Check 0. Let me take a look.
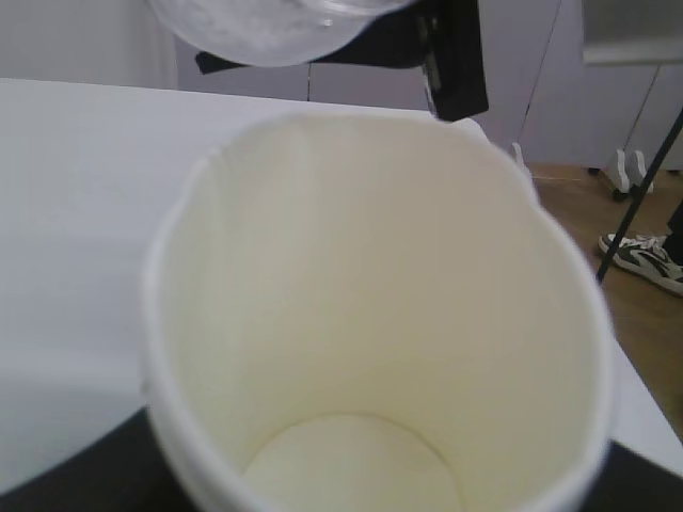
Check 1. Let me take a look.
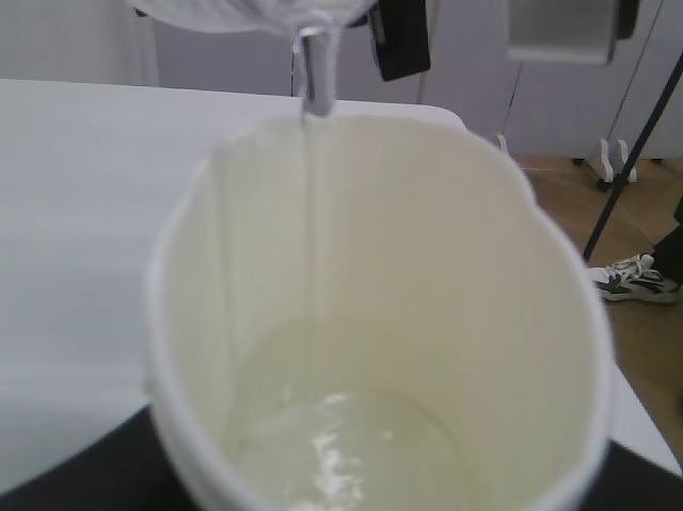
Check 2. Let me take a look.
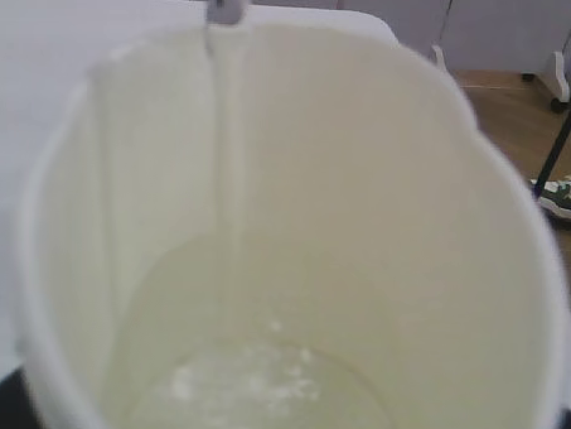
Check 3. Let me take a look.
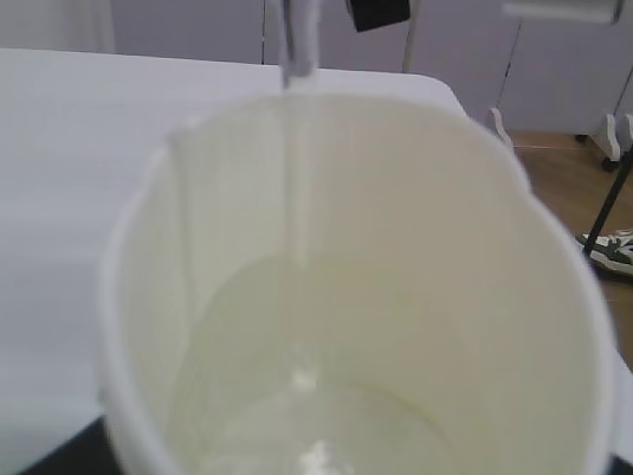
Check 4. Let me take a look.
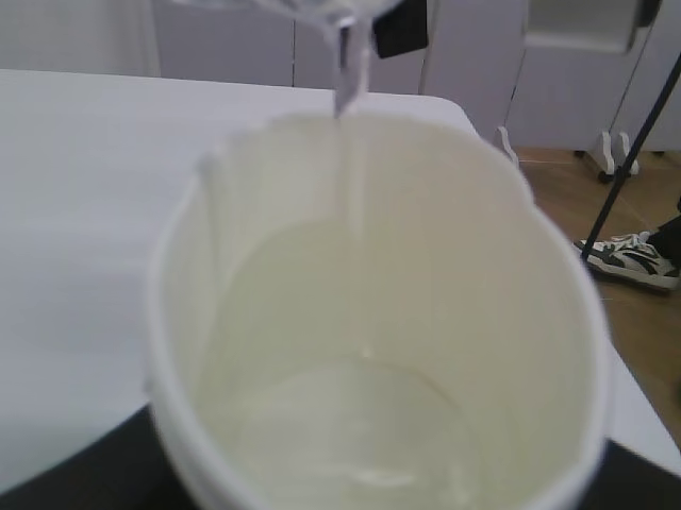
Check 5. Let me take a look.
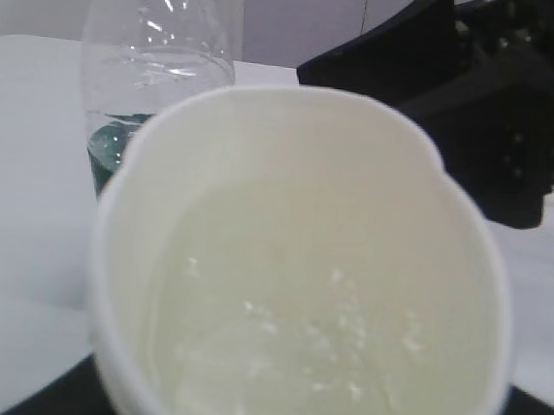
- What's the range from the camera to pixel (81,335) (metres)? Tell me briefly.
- Around 0.21 m.
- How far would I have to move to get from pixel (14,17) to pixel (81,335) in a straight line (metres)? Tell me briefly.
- Around 0.49 m.
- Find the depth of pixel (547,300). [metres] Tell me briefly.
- Roughly 0.25 m from the viewpoint.
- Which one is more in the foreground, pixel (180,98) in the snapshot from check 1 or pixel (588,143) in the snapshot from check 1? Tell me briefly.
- Going with pixel (180,98) in the snapshot from check 1.
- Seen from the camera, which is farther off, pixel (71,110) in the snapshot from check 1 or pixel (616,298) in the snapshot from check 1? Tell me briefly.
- I'd go with pixel (616,298) in the snapshot from check 1.
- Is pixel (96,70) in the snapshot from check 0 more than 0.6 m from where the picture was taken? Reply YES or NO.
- YES
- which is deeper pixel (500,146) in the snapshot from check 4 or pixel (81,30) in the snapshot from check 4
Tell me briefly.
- Pixel (500,146) in the snapshot from check 4 is further.
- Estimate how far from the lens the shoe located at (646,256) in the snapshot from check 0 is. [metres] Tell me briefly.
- It's roughly 1.52 m from the lens.
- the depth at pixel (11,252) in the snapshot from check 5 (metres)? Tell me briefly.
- Maybe 0.25 m.
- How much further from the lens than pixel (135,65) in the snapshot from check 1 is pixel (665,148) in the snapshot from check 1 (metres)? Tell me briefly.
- Around 0.83 m, I think.
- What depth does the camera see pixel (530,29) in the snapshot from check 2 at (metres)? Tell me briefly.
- Close to 1.98 m.
